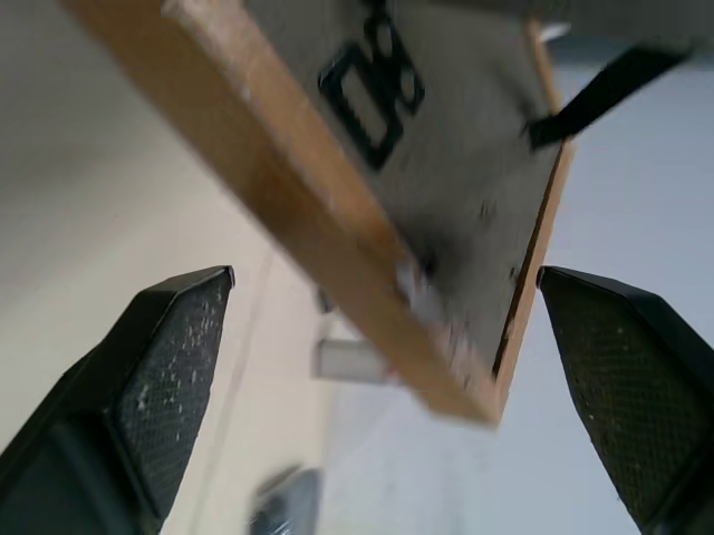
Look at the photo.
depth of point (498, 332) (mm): 141
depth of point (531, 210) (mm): 183
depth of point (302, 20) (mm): 86
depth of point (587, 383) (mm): 85
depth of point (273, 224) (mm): 92
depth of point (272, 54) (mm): 77
